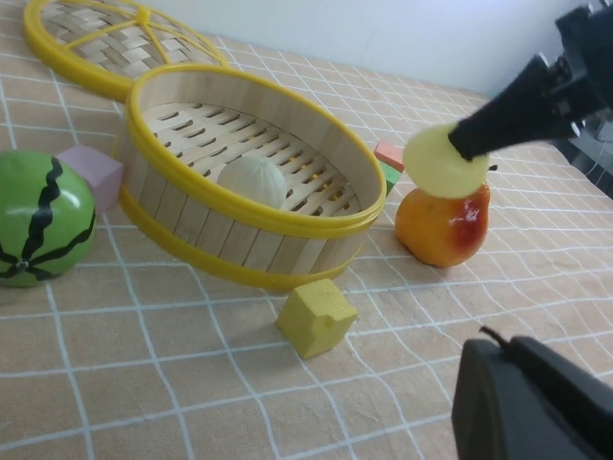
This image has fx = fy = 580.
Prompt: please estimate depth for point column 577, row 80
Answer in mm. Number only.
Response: 343

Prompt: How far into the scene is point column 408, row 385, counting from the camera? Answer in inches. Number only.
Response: 15.8

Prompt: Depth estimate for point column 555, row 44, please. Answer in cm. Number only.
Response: 117.9

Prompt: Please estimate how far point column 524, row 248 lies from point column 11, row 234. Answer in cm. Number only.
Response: 55.2

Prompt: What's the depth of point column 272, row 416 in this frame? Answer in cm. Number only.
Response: 33.1

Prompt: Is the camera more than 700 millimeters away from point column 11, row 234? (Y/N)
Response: N

